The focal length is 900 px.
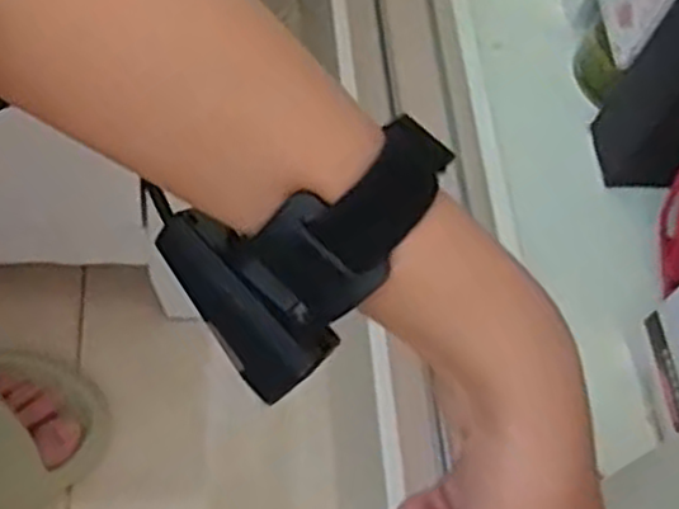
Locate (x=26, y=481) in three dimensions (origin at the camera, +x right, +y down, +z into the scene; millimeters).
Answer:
(-205, 149, 568)

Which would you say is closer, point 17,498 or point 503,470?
point 503,470

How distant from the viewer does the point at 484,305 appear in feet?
0.885

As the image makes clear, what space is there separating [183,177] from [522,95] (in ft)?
1.469

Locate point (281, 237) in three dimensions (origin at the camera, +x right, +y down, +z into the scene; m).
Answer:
(-0.017, -0.005, 0.260)

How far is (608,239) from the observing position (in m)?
0.623

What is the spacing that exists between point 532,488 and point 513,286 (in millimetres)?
62

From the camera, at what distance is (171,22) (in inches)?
9.22

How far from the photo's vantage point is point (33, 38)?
0.221m

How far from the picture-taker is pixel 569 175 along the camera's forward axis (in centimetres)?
63.5

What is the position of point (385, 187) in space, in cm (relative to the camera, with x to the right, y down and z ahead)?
(1.2, -1.9, 25.2)

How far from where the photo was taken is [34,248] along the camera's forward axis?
0.548 meters

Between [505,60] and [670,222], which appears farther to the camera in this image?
[505,60]

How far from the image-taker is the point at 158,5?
0.763 ft

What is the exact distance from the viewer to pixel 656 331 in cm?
53.5

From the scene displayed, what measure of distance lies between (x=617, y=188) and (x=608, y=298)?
73 millimetres

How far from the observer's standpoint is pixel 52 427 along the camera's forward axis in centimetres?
58.1

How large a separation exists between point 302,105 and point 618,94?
0.402 meters

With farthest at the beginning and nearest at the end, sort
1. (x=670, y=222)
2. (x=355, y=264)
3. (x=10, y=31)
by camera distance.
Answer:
(x=670, y=222) > (x=355, y=264) > (x=10, y=31)

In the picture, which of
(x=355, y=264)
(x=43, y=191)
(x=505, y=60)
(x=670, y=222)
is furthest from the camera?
(x=505, y=60)

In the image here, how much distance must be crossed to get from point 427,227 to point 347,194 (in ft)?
0.093

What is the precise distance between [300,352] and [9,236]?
0.305m

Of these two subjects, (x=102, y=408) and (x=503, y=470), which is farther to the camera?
(x=102, y=408)
